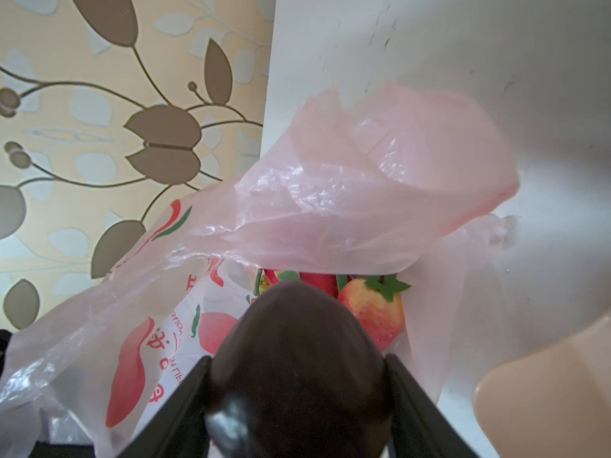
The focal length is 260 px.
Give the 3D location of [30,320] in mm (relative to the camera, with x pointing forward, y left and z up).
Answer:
(529, 585, -182)

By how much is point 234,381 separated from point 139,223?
1.976 feet

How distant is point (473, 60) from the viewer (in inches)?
7.14

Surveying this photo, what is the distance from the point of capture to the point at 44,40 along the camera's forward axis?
15.22 inches

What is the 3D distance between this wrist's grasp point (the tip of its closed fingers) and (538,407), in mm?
113

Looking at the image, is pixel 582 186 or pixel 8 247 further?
pixel 8 247

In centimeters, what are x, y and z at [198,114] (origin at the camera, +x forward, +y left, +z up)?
(53.1, 22.8, 22.8)

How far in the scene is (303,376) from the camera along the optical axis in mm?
72

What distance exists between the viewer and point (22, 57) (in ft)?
1.255

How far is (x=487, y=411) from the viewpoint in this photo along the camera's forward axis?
125mm

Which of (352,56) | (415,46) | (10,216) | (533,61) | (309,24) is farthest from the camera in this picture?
(10,216)

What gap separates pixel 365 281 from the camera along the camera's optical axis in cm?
22.2

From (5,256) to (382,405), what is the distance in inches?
27.84

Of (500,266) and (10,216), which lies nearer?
(500,266)

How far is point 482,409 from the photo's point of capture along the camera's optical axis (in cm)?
12.6

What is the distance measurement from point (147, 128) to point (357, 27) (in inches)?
17.06

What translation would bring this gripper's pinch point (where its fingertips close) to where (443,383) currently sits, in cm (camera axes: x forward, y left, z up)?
(11.6, -11.4, -6.7)

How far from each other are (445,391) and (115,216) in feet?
2.048

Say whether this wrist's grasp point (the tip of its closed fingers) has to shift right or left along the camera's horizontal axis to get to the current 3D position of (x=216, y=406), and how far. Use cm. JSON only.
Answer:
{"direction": "left", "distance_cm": 2.0}

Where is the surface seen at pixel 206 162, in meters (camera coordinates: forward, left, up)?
(0.577, 0.227, 0.144)

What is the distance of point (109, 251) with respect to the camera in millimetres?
552

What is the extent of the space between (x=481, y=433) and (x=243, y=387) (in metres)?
0.208

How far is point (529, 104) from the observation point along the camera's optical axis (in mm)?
157

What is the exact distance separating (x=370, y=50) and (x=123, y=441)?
36.1 centimetres

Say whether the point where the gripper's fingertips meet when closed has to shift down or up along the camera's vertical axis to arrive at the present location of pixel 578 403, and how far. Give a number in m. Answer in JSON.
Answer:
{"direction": "down", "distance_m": 0.022}

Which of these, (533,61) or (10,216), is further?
(10,216)

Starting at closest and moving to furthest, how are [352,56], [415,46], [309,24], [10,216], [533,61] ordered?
[533,61], [415,46], [352,56], [309,24], [10,216]
